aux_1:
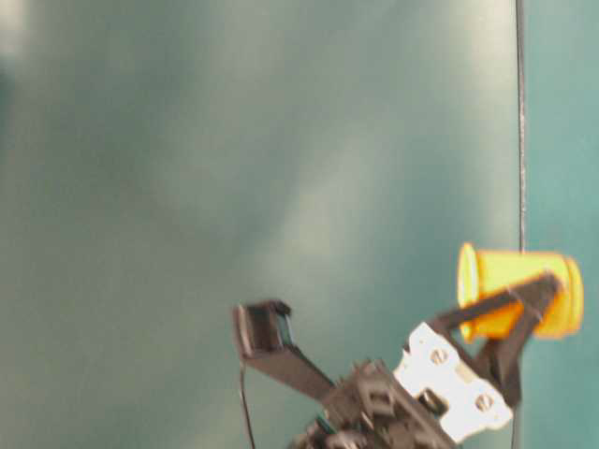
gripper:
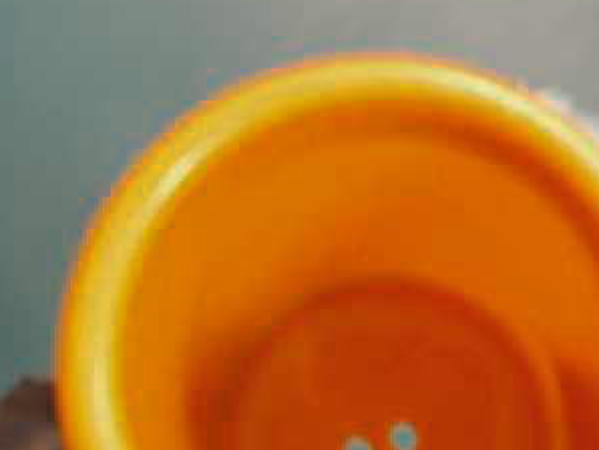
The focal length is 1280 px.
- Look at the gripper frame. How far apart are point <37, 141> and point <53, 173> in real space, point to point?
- 0.007 meters.
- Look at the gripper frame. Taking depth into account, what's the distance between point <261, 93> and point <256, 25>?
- 0.138 meters.
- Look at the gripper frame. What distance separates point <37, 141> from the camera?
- 0.252 meters.
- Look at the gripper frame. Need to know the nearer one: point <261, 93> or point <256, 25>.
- Point <261, 93>.
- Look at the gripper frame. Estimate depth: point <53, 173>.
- 0.250 meters.
